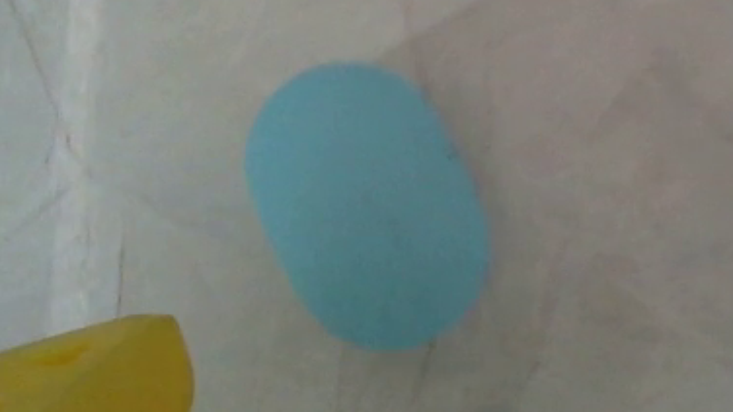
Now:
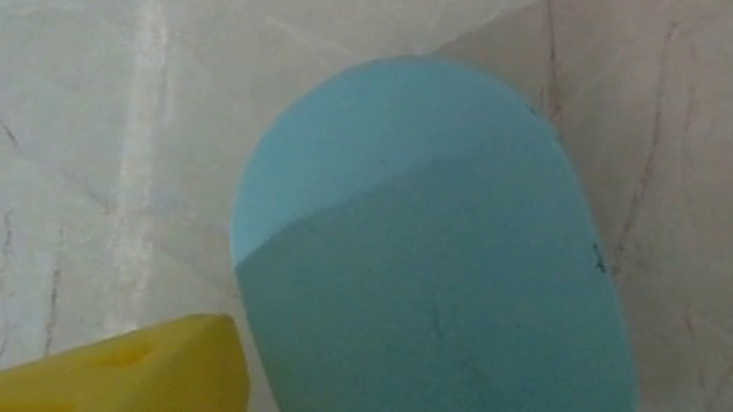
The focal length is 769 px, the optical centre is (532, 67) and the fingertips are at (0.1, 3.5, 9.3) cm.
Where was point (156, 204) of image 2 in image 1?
[184, 198]
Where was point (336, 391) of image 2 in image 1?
[314, 254]
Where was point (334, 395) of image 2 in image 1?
[313, 256]
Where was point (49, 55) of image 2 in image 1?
[110, 118]
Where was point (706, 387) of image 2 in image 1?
[547, 260]
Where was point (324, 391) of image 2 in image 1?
[307, 255]
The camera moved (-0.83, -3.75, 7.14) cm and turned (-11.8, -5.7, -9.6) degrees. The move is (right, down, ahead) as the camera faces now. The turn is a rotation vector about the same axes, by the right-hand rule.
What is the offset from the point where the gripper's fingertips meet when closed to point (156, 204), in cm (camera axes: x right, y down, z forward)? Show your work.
Same point in image 1: (184, 198)
Lens distortion: small
Without the rotation = (184, 198) rotated by (11.8, 5.7, 9.6) degrees = (271, -14)
Shift in y = -14 - 204 = -218 px
Pixels from centre = -14 - 67 = -81 px
Depth = (focal length * move down - pixels from centre * move ahead) / shift = (769 * (-3.75) - (-81) * 7.14) / (-218) = (-2883.75 - (-578.34)) / (-218) = -2305.41 / (-218) = 10.6 cm
Right of the camera = (x - centre x) * depth / focal length = (156 - 532) * 10.6 / 769 = -5.2 cm
Down from the camera = (y - centre y) * depth / focal length = (204 - 67) * 10.6 / 769 = 1.9 cm
Offset = (right, down, depth) - fingertips = (-5.2, 1.9, 10.6) - (0.1, 3.5, 9.3) = (-5.3, -1.6, 1.3) cm
If I closed now, would that point be between the fingertips? no
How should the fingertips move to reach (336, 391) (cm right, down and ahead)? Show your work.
Same point in image 1: (314, 254)
Lens distortion: small
Without the rotation = (314, 254) rotated by (11.8, 5.7, 9.6) degrees = (385, 60)
Shift in y = 60 - 391 = -331 px
Pixels from centre = 60 - 67 = -7 px
Depth = (focal length * move down - pixels from centre * move ahead) / shift = (769 * (-3.75) - (-7) * 7.14) / (-331) = (-2883.75 - (-49.98)) / (-331) = -2833.77 / (-331) = 8.6 cm
Right of the camera = (x - centre x) * depth / focal length = (336 - 532) * 8.6 / 769 = -2.2 cm
Down from the camera = (y - centre y) * depth / focal length = (391 - 67) * 8.6 / 769 = 3.6 cm
Offset = (right, down, depth) - fingertips = (-2.2, 3.6, 8.6) - (0.1, 3.5, 9.3) = (-2.3, 0.1, -0.7) cm
If I closed now, would that point be between the fingertips? maybe
